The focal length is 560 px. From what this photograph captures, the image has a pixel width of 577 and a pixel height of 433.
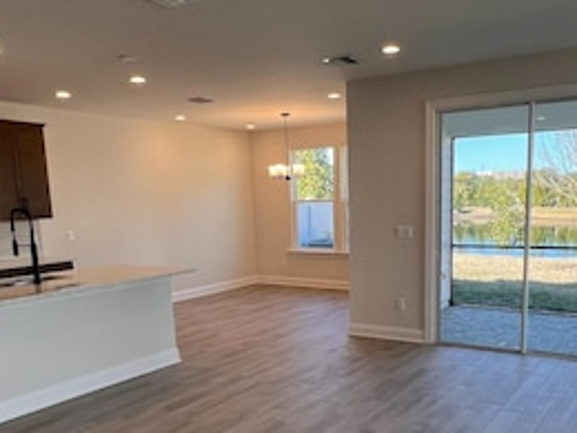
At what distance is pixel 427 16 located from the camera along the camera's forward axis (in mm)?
3954

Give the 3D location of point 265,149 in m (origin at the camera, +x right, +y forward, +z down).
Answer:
(-0.34, 9.84, -1.03)

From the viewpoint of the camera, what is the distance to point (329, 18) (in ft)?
13.1

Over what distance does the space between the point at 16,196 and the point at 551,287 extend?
5986 millimetres

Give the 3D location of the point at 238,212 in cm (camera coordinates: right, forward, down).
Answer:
(-80, 969, 1)

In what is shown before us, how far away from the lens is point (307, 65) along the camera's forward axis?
528cm

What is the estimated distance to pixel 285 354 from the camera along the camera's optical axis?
5.41 m

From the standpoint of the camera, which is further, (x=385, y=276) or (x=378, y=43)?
(x=385, y=276)

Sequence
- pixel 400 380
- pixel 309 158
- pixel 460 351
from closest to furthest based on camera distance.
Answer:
1. pixel 400 380
2. pixel 460 351
3. pixel 309 158

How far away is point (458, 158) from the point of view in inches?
227

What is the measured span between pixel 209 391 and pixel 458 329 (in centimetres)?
295

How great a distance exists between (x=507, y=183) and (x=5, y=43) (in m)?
4.38

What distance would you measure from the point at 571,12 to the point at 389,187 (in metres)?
2.39

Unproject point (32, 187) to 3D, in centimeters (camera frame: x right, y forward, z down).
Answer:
(-286, 668, -25)

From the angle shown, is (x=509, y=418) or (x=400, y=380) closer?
(x=509, y=418)

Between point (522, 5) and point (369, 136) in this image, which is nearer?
point (522, 5)

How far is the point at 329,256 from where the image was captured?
357 inches

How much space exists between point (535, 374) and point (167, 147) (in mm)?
6080

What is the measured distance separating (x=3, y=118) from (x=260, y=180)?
4155 millimetres

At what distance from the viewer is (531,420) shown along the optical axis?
349 centimetres

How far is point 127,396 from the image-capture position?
4375mm

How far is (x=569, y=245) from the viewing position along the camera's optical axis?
5.15 metres

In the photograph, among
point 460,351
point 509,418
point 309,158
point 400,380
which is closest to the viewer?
point 509,418
